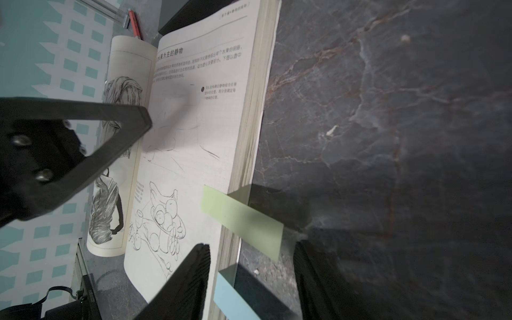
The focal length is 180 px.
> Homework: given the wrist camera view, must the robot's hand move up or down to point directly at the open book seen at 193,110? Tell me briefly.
Up, toward the open book seen at 193,110.
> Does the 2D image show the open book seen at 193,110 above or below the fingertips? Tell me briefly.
In the 2D image, the open book seen at 193,110 is above the fingertips.
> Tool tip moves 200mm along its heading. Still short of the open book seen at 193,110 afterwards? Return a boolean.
False
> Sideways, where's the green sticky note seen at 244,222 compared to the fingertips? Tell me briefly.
Roughly 6mm to the left.
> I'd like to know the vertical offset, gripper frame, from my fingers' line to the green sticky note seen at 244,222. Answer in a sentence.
You need 2mm up.
